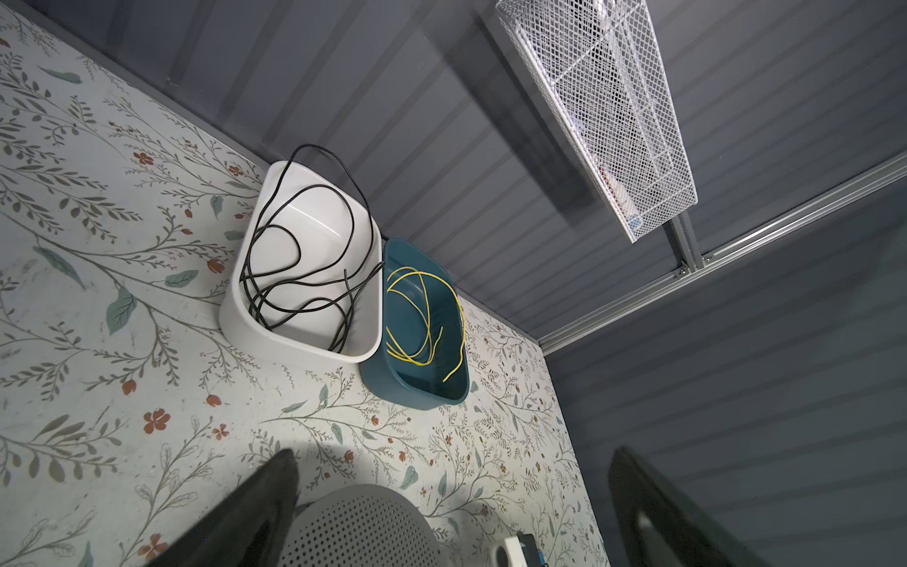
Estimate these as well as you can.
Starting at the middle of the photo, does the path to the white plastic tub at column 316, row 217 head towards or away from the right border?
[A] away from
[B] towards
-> A
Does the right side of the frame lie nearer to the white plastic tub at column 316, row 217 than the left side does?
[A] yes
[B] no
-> B
